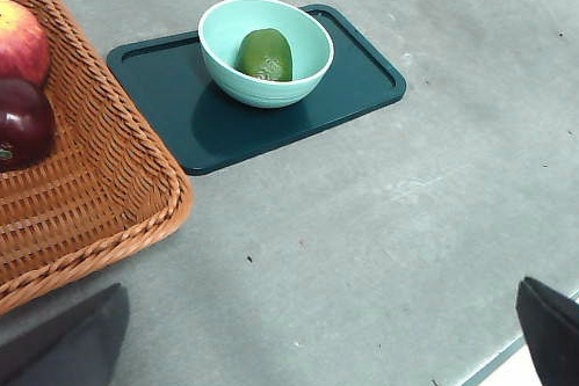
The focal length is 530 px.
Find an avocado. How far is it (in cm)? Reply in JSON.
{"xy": [265, 55], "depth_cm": 47.0}
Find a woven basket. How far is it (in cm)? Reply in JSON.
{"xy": [86, 202], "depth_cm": 38.1}
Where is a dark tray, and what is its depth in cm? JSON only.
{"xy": [341, 92], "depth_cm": 53.3}
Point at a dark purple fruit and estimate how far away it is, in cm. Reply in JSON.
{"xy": [0, 118], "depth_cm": 34.7}
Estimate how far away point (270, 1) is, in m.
0.50
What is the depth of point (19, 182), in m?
0.38
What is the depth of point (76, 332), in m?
0.10
